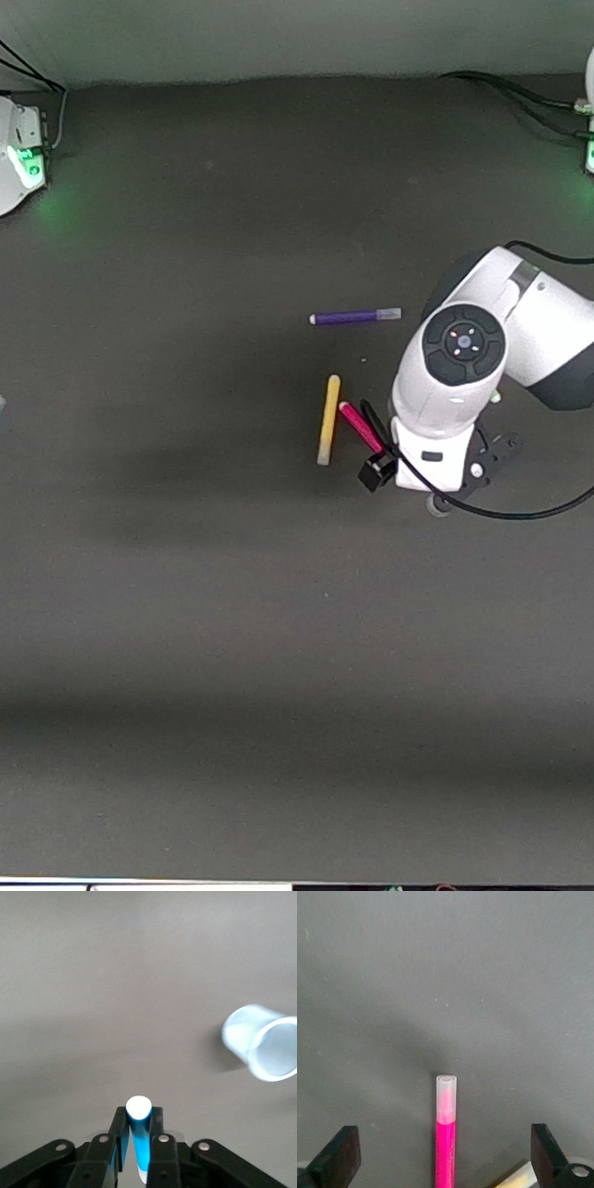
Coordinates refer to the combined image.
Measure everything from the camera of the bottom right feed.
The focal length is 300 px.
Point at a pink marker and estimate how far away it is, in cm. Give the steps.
Position in the image: (445, 1166)
Endpoints: (435, 1144), (455, 1144)
Size in pixels = 455 - 435 = 20 px
Physical size: about 1.6 cm
Depth = focal length * physical size / size in pixels = 300 * 1.6 / 20 = 24.0 cm
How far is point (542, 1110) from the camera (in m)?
0.242
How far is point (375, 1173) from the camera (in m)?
0.257
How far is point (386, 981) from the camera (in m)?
0.218
